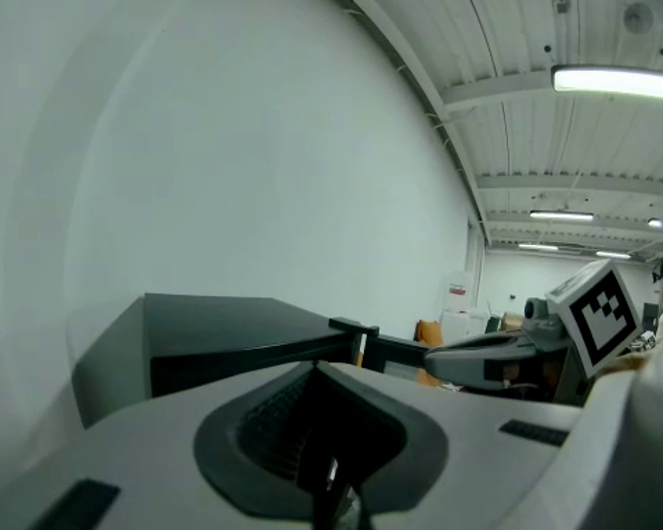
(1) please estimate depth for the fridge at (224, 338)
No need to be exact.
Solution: Around 26 cm
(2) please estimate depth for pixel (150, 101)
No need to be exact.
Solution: Around 32 cm
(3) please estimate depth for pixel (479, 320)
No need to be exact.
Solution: Around 271 cm
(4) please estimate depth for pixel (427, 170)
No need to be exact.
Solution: Around 162 cm
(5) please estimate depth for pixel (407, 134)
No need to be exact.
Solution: Around 133 cm
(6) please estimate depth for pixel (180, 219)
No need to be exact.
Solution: Around 44 cm
